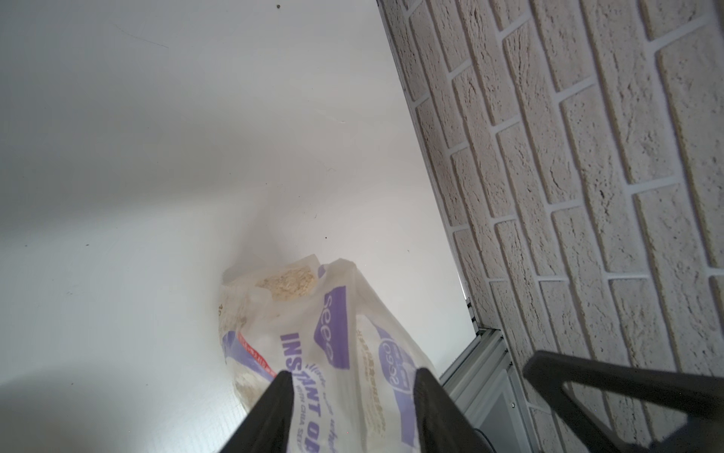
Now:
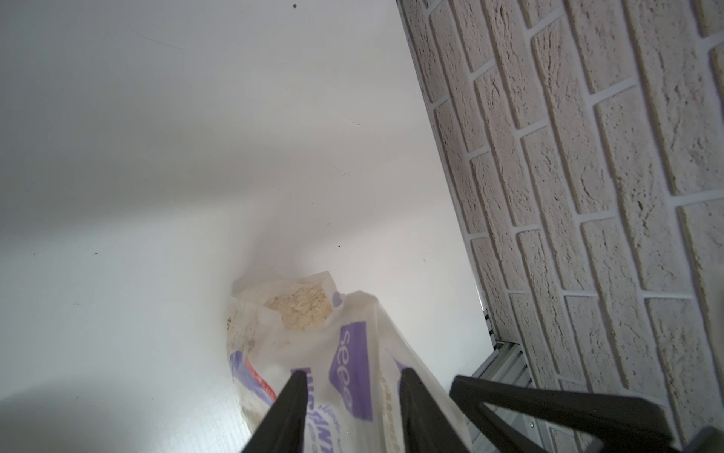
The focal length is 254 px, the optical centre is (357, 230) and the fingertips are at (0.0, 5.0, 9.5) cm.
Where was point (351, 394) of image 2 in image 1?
[332, 348]
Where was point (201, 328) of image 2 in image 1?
[193, 315]
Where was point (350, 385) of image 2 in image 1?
[331, 340]
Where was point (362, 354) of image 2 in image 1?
[342, 313]
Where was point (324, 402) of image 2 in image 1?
[310, 361]
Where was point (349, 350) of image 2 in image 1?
[331, 312]
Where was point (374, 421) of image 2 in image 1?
[350, 369]
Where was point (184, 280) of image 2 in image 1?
[175, 270]
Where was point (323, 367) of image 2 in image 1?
[309, 331]
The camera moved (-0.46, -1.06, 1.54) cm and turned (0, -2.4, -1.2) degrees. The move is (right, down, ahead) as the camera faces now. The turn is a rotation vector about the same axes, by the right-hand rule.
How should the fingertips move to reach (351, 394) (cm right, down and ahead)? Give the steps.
Match in image 1: (332, 348)
Lens distortion: small
Corrected for the turn = (332, 348) rotated by (0, 2.4, 1.2) degrees = (340, 347)
Disparity in y = 347 − 394 = -47 px
Pixels from centre = 347 − 230 = 117 px
Depth = (focal length × move down − pixels from centre × move ahead) / disparity = (254 × (-1.06) − 117 × 1.54) / (-47) = (-269.24 − 180.18) / (-47) = -449.42 / (-47) = 9.6 cm
Right of the camera ≈ -0.2 cm
Down from the camera ≈ 5.8 cm
Offset = (right, down, depth) − fingertips = (-0.2, 5.8, 9.6) − (0.0, 5.0, 9.5) = (-0.2, 0.8, 0.1) cm
Between the fingers? yes
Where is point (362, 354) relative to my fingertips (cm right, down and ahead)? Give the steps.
Match in image 1: (342, 313)
Lens distortion: small
Corrected for the turn = (342, 313) rotated by (0, 2.4, 1.2) degrees = (351, 313)
Disparity in y = 313 − 354 = -41 px
Pixels from centre = 313 − 230 = 83 px
Depth = (focal length × move down − pixels from centre × move ahead) / disparity = (254 × (-1.06) − 83 × 1.54) / (-41) = (-269.24 − 127.82) / (-41) = -397.06 / (-41) = 9.7 cm
Right of the camera ≈ 0.2 cm
Down from the camera ≈ 4.4 cm
Offset = (right, down, depth) − fingertips = (0.2, 4.4, 9.7) − (0.0, 5.0, 9.5) = (0.2, -0.6, 0.2) cm
Between the fingers? yes
